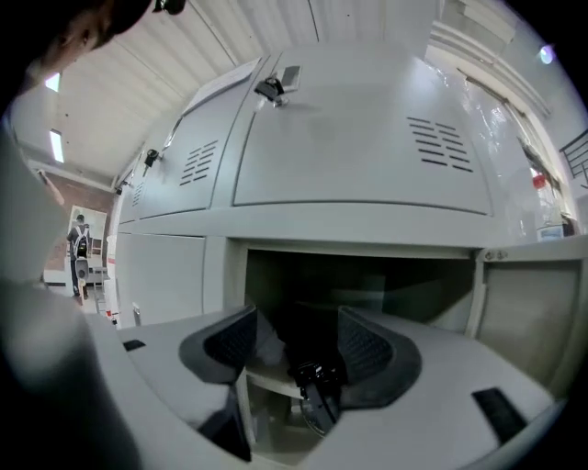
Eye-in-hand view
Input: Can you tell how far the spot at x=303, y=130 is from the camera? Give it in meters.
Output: 0.117 m.
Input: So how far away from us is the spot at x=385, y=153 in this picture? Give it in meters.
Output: 0.095 m.
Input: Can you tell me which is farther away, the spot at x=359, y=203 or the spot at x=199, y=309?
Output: The spot at x=199, y=309.
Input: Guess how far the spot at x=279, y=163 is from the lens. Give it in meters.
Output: 0.119 m.
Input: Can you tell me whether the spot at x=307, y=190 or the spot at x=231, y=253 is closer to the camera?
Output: The spot at x=307, y=190.
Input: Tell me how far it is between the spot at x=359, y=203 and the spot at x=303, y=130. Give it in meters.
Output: 0.092 m.
